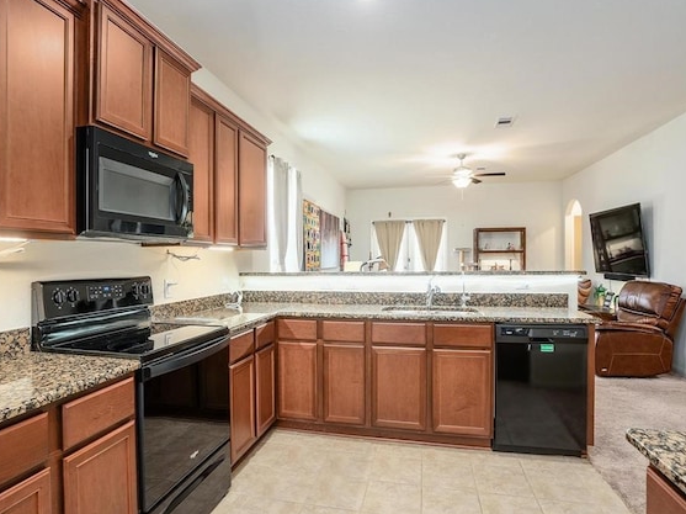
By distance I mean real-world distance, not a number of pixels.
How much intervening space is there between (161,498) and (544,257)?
7.84 metres

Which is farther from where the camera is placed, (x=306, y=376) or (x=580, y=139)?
(x=580, y=139)

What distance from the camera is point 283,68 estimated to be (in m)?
3.06

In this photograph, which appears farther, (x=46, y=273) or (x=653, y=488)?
(x=46, y=273)

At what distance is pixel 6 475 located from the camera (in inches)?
44.0

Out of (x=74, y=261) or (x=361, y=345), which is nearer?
(x=74, y=261)

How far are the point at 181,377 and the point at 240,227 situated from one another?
1.39m

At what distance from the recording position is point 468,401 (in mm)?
2746

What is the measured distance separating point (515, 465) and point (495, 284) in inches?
49.1

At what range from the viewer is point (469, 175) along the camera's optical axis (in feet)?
19.0

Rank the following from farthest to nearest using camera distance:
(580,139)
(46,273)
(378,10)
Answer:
(580,139) > (378,10) > (46,273)

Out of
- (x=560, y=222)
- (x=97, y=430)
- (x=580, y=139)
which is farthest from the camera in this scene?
(x=560, y=222)

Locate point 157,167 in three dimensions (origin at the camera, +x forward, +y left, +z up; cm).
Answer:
(199, 91, 44)

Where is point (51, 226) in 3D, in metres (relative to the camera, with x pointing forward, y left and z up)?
(1.52, 1.10, 0.12)

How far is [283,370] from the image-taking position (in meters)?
3.02

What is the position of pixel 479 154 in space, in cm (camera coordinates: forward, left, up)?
(576, -191, 144)

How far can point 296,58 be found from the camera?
2.91 m

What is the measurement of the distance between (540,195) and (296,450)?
7091 millimetres

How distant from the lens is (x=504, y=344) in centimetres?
267

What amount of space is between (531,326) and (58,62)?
2.80 m

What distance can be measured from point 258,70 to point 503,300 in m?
2.57

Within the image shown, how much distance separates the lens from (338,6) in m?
2.31

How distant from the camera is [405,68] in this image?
3102mm
